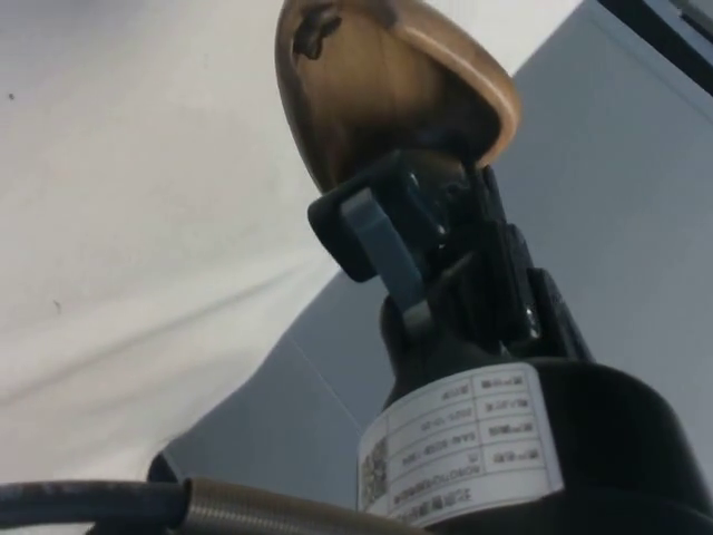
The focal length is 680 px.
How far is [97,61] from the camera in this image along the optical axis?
0.292 metres

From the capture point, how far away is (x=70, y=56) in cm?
28.1

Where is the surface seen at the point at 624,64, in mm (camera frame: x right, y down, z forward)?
(280, -227, 722)

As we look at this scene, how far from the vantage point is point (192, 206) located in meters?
0.414

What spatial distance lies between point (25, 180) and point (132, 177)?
0.188 ft

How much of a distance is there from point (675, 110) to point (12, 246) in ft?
2.122

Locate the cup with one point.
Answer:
[379,90]

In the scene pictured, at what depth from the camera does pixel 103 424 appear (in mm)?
566

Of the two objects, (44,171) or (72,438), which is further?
(72,438)

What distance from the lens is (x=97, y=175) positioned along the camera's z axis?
0.344m

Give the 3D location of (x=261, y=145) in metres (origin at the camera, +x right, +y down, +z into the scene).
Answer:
(-0.059, -0.082, 0.413)

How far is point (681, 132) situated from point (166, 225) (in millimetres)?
561

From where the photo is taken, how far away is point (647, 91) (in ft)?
2.358

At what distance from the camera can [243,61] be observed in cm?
34.9

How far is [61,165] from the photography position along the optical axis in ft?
1.060

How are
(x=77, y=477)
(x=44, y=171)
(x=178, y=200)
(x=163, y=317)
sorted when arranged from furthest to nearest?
1. (x=77, y=477)
2. (x=163, y=317)
3. (x=178, y=200)
4. (x=44, y=171)

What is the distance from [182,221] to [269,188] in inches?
2.57

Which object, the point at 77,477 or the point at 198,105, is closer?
the point at 198,105
